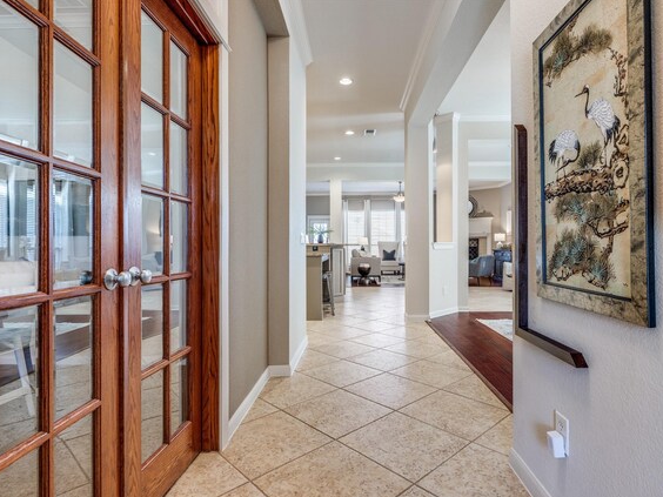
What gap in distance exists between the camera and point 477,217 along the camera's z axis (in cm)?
1109

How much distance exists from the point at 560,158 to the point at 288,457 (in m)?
1.65

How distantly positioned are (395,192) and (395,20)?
369 inches

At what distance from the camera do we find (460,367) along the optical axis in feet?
9.54

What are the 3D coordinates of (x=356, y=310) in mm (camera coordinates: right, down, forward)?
(381, 921, 5480)

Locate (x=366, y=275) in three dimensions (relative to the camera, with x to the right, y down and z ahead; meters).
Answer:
(0.86, 0.66, 9.09)

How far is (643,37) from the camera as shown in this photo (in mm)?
839

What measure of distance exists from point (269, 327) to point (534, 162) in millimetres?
2029

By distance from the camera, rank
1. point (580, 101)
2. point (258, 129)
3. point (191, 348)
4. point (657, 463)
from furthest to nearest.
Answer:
point (258, 129) → point (191, 348) → point (580, 101) → point (657, 463)

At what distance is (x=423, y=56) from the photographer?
11.4 feet

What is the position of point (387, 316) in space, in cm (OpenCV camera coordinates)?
(77, 93, 503)

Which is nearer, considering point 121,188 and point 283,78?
point 121,188

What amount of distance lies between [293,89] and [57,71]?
2.21 metres

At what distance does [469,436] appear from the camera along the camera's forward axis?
185 cm

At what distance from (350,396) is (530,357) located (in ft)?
4.20

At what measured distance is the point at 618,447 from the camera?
958 mm

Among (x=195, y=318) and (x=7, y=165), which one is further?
(x=195, y=318)

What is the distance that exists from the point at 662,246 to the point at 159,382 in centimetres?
163

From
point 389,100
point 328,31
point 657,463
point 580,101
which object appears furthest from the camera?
point 389,100

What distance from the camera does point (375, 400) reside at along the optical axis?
2321mm

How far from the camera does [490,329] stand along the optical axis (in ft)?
13.6

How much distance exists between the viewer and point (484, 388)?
2470 millimetres

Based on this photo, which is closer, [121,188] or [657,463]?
[657,463]
